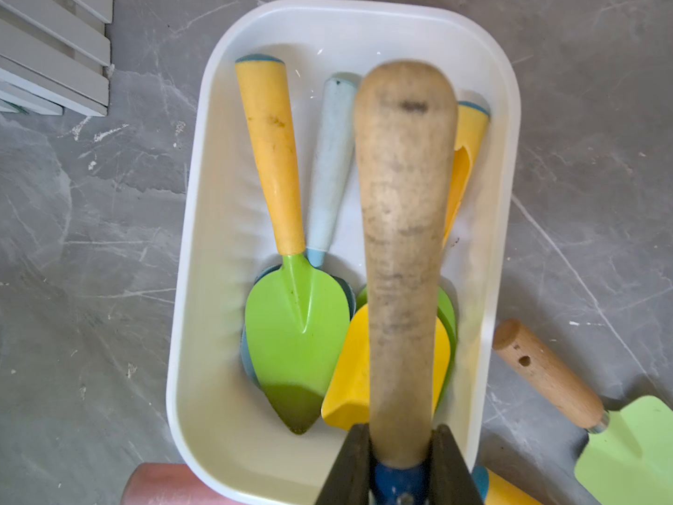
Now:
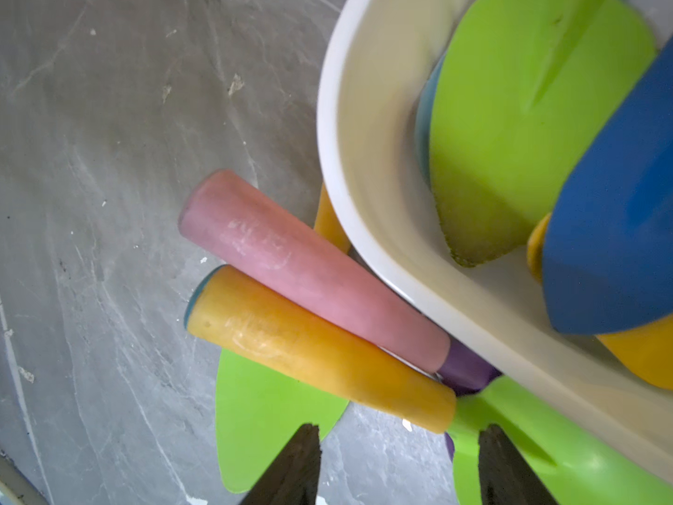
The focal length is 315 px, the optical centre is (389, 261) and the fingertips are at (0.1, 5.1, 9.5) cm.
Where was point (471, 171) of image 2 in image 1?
[285, 380]
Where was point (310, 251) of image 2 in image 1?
[200, 489]
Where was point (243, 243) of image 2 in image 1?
out of view
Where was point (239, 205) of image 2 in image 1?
[151, 487]
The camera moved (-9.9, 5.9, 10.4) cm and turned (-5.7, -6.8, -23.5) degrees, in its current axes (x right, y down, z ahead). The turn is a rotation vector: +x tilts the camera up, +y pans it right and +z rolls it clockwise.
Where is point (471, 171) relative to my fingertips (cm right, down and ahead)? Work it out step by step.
In image 1: (285, 380)
Lens distortion: small
Without the rotation = (285, 380) rotated by (5.7, 6.8, 23.5) degrees = (296, 302)
Shift in x = 296 − 471 = -175 px
Pixels from centre = 296 − 389 = -93 px
Depth = (focal length × move right − pixels from centre × move ahead) / shift = (315 × (-9.9) − (-93) × 10.4) / (-175) = (-3118.5 − (-967.2)) / (-175) = -2151.3 / (-175) = 12.3 cm
Right of the camera ≈ 3.2 cm
Down from the camera ≈ -3.3 cm
Offset = (right, down, depth) − fingertips = (3.2, -3.3, 12.3) − (0.1, 5.1, 9.5) = (3.1, -8.4, 2.8) cm
Between the fingers? no
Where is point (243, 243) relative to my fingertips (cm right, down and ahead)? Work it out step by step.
In image 1: out of view, so can't triangulate
Depth ≈ 10.6 cm
Right of the camera = (x − centre x) × depth / focal length = (243 − 389) × 10.6 / 315 = -4.9 cm
Down from the camera = (y − centre y) × depth / focal length = (243 − 261) × 10.6 / 315 = -0.6 cm
Offset = (right, down, depth) − fingertips = (-4.9, -0.6, 10.6) − (0.1, 5.1, 9.5) = (-5.0, -5.7, 1.1) cm
Between the fingers? no
